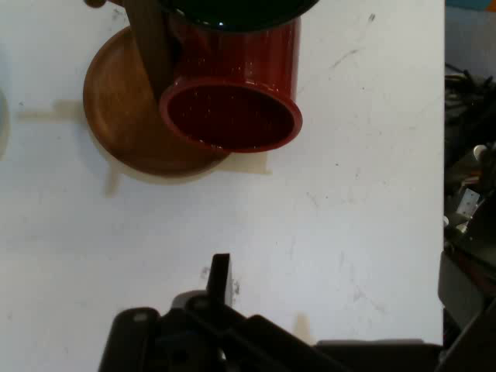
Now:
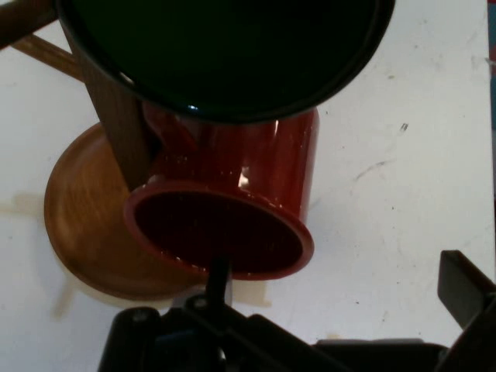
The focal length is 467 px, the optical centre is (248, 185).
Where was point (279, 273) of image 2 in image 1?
[278, 143]
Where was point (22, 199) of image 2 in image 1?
[61, 106]
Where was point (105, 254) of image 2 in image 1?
[139, 143]
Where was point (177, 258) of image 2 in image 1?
[200, 140]
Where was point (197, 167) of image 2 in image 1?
[213, 65]
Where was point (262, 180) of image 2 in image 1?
[261, 72]
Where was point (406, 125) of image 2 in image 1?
[373, 15]
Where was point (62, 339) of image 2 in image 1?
[116, 209]
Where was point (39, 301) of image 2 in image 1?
[92, 183]
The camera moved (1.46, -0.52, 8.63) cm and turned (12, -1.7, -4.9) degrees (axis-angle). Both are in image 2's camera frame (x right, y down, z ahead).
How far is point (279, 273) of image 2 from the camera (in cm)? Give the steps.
In image 1: (278, 143)
Lens distortion: small
With the camera's turn undone = (278, 143) rotated by (-12, 1.7, 4.9) degrees = (291, 244)
Disparity in y = 244 - 273 = -29 px
Pixels from centre = 244 - 185 = 59 px
Depth = (focal length × move down - pixels from centre × move ahead) / disparity = (467 × (-0.52) - 59 × 8.63) / (-29) = (-242.84 - 509.17) / (-29) = -752.01 / (-29) = 25.9 cm
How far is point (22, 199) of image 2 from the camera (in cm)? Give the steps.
In image 1: (61, 106)
Lens distortion: small
With the camera's turn undone = (61, 106) rotated by (-12, 1.7, 4.9) degrees = (83, 190)
Disparity in x = 83 - 22 = 61 px
Pixels from centre = 83 - 248 = -165 px
Depth = (focal length × move right - pixels from centre × move ahead) / disparity = (467 × 1.46 - (-165) × 8.63) / 61 = (681.82 - (-1423.95)) / 61 = 2105.77 / 61 = 34.5 cm
